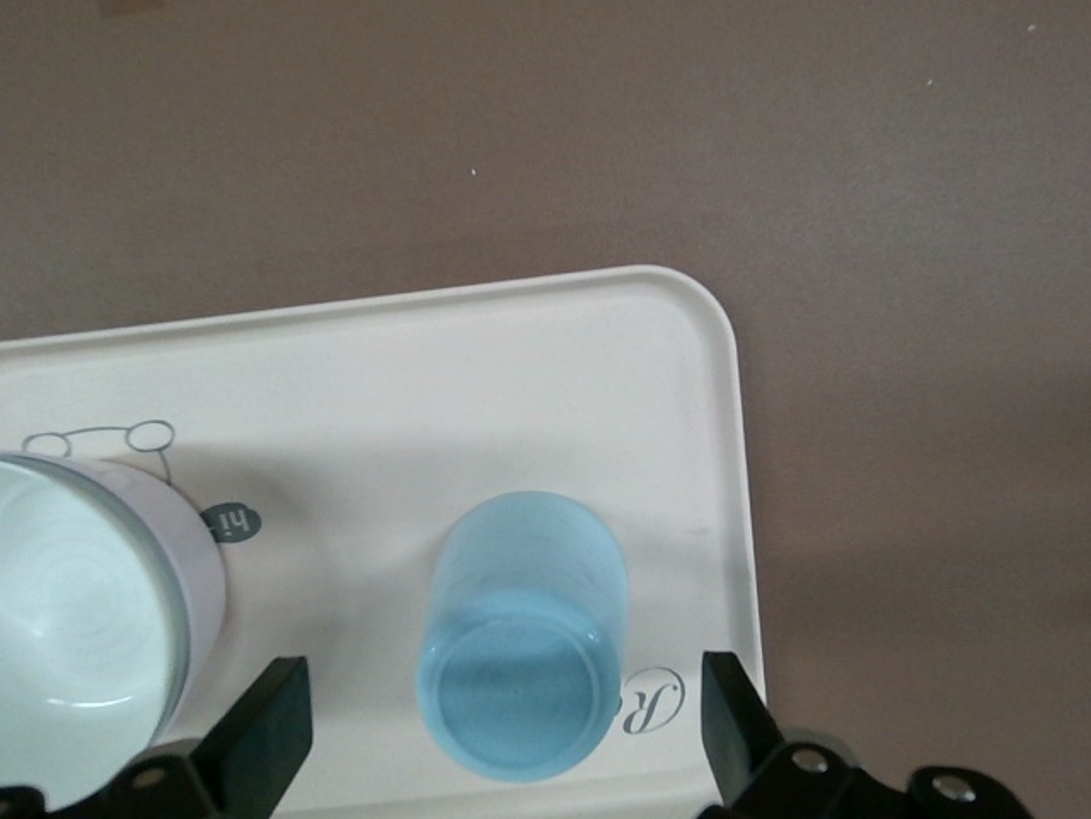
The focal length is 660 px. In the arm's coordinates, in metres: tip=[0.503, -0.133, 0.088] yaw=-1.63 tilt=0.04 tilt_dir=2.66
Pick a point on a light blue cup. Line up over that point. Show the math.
Light blue cup: at (520, 640)
Where the gripper would land: (509, 666)
Error right in the image ≈ 0.004 m
Error up in the image ≈ 0.007 m
Image right, in the arm's axes = (cos(yaw), sin(yaw)) = (cos(-1.63), sin(-1.63)) = (-0.059, -0.998)
Image up, in the arm's axes = (-sin(yaw), cos(yaw)) = (0.998, -0.059)
Move = error right × image right + error up × image up = 0.004 × (-0.059, -0.998) + 0.007 × (0.998, -0.059) = (0.007, -0.004) m
Goal = tip + move = (0.503, -0.133) + (0.007, -0.004) = (0.510, -0.137) m
Length of the move = √(0.007² + (-0.004)²) = 0.008 m
Lined up already (within 0.02 m)? 0.008 < 0.02, so yes
